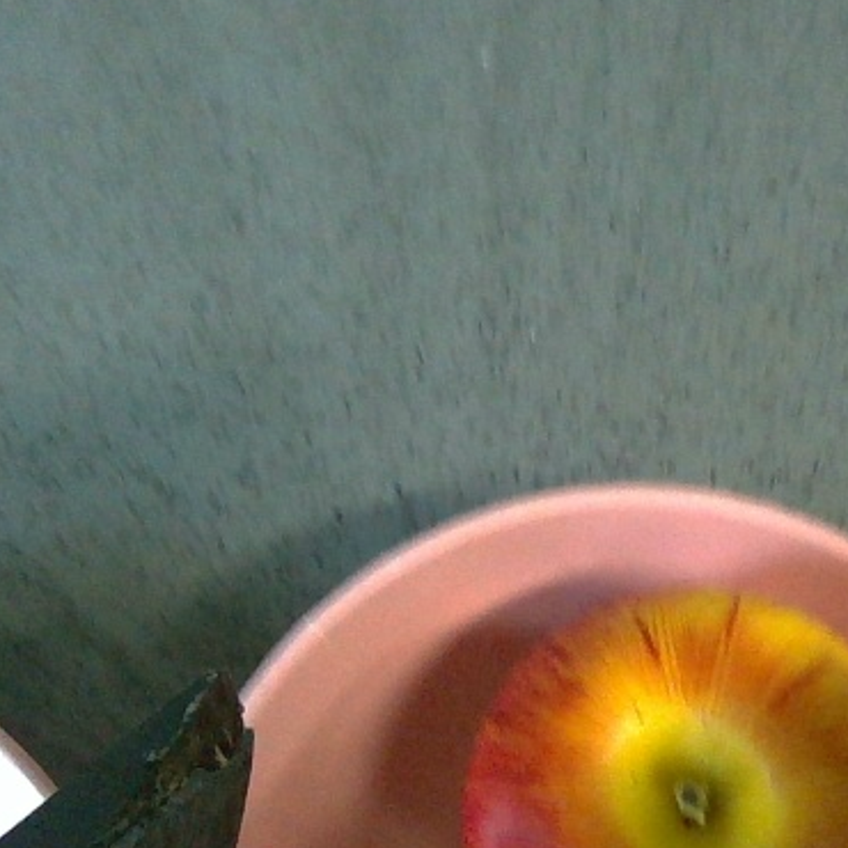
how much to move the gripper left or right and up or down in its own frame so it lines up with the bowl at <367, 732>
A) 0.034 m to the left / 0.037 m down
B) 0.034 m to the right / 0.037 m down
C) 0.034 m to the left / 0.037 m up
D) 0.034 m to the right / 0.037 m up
A
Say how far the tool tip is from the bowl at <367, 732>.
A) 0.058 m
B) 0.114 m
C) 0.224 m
A
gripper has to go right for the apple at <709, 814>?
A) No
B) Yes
B
